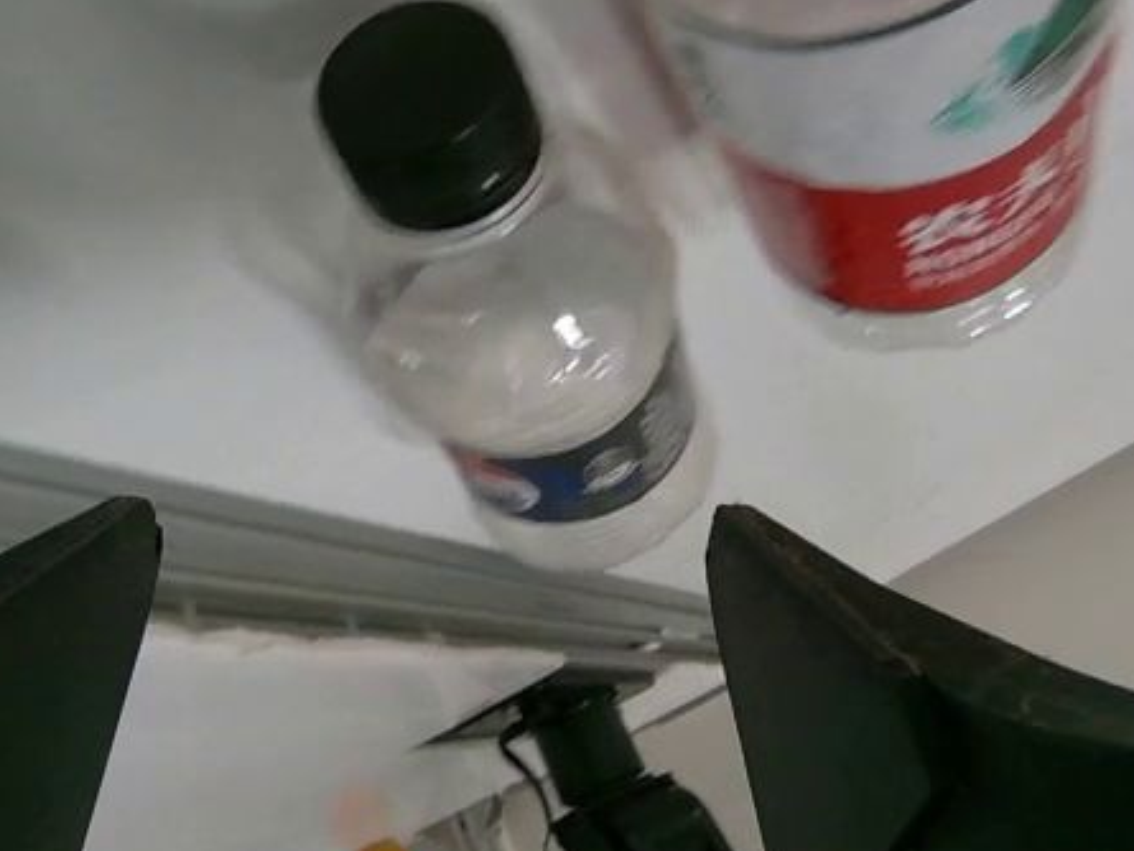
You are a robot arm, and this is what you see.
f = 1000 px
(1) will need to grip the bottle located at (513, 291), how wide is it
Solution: 54 millimeters.
